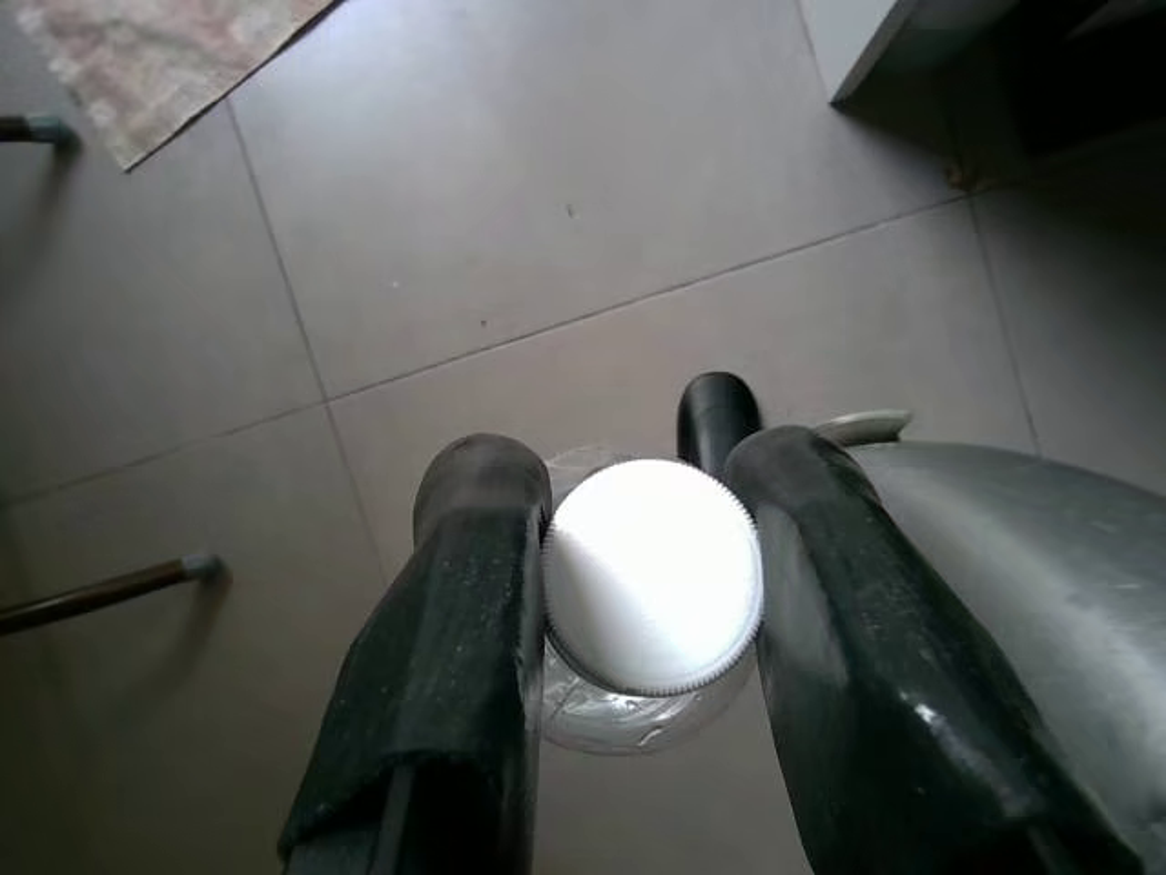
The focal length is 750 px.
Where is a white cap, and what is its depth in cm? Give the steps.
Location: (649, 555)
Endpoints: (652, 460), (652, 695)
Span in the image = 695 - 460 = 235 px
Real span ≈ 2.8 cm
Depth = focal length × real span / span in the image = 750 × 2.8 / 235 = 8.9 cm
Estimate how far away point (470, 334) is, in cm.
66.3
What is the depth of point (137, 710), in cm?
80.2
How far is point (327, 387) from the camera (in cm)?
69.0
